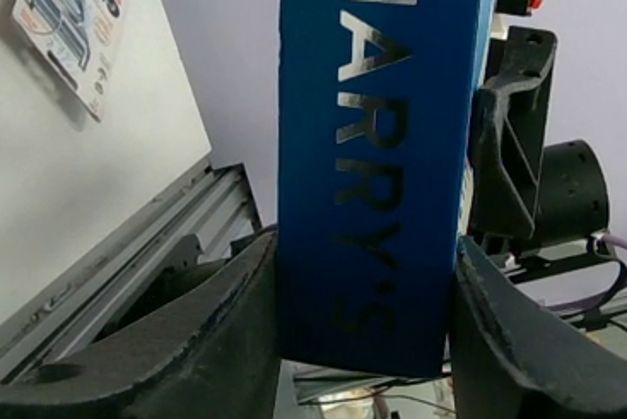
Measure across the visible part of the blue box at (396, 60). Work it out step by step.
Real size: about 3.4 cm
Endpoints: (281, 59), (482, 62)
Apparent size = sqrt((482 - 281)^2 + (62 - 59)^2) = 201 px
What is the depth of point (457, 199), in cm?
11.9
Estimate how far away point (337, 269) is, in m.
0.126
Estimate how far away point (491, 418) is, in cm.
8.3
